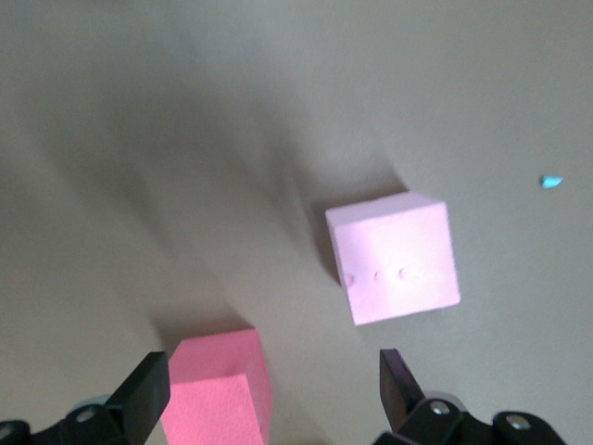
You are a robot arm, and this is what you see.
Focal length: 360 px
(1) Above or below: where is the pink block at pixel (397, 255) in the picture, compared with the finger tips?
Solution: above
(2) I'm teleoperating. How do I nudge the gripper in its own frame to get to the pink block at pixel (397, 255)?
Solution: right: 0.066 meters, up: 0.038 meters and forward: 0.039 meters
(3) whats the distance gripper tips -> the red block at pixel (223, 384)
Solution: approx. 0.071 meters
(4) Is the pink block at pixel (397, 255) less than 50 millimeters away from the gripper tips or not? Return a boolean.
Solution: false
